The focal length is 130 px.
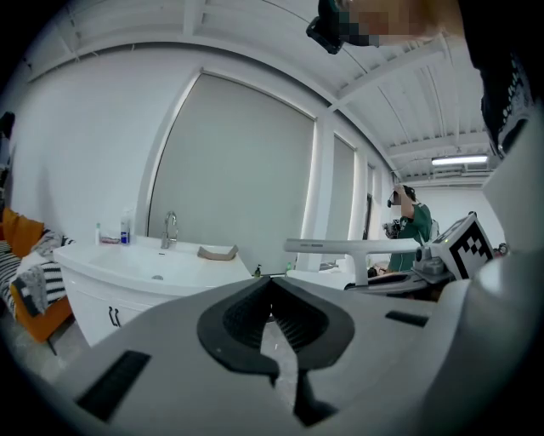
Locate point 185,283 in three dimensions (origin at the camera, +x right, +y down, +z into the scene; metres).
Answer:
(-0.351, 0.273, 0.428)

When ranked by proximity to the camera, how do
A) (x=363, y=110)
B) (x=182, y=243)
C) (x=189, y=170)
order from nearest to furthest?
(x=182, y=243) → (x=189, y=170) → (x=363, y=110)

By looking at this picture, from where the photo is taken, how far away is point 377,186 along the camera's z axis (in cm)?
214.0

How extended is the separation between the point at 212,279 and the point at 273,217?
868 millimetres

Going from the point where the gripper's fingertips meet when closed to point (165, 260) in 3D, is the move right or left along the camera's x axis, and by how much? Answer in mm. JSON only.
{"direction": "left", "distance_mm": 597}

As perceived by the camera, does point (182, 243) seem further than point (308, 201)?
No

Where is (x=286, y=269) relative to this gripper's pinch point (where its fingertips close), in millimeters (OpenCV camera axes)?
(160, 549, 1288)

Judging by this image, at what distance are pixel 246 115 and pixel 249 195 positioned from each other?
87.7cm

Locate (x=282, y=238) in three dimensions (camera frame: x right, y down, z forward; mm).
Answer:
(112, 228, 1360)

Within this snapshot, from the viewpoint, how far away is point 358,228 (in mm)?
1766

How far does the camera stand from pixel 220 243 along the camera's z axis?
3.564 ft

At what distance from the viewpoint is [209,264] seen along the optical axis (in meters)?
0.71

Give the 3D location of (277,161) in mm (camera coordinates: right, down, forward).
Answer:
(57, -595, 1312)

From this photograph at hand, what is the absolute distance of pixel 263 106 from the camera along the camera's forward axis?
121.4 cm

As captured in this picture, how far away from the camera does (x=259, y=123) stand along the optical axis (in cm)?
120.7

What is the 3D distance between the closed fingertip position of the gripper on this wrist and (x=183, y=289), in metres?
0.50

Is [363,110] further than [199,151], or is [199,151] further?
[363,110]

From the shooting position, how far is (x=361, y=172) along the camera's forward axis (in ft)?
6.02

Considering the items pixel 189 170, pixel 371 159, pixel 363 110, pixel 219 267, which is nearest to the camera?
pixel 219 267

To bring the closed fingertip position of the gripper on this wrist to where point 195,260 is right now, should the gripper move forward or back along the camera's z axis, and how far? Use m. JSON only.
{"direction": "forward", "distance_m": 0.590}

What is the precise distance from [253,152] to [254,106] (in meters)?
0.59

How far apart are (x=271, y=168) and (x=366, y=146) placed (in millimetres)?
2024

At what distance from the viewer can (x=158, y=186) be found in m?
0.84

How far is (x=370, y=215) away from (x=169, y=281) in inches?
117.17

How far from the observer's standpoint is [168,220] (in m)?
0.70

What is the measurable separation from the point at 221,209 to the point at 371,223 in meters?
2.63

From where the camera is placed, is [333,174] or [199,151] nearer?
[199,151]
